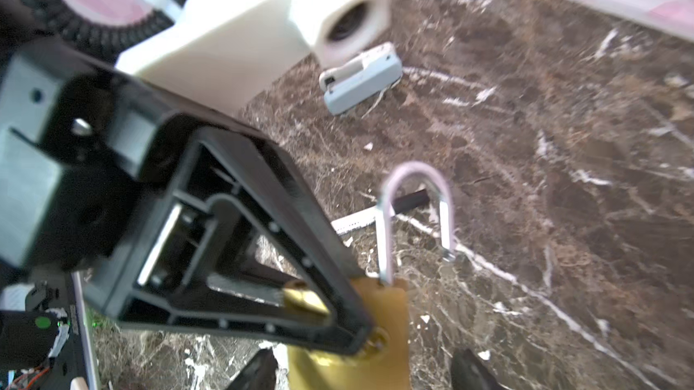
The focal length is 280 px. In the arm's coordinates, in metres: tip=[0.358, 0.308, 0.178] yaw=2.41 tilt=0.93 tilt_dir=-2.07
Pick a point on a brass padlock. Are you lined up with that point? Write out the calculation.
Brass padlock: at (367, 376)
Spot straight below the gripper: (361, 362)
Error right in the image ≈ 0.000 m
Error up in the image ≈ -0.005 m
Image right, in the arm's axes = (cos(yaw), sin(yaw)) = (cos(2.41), sin(2.41)) = (-0.744, 0.668)
Image up, in the arm's axes = (-sin(yaw), cos(yaw)) = (-0.668, -0.744)
Move = error right × image right + error up × image up = 0.000 × (-0.744, 0.668) + (-0.005) × (-0.668, -0.744) = (0.003, 0.004) m
New position = tip + move = (0.358, 0.308) + (0.003, 0.004) = (0.361, 0.312) m
Length of the move = √(0.003² + 0.004²) = 0.005 m
Lined up (within 0.02 m)? 0.005 < 0.02, so yes
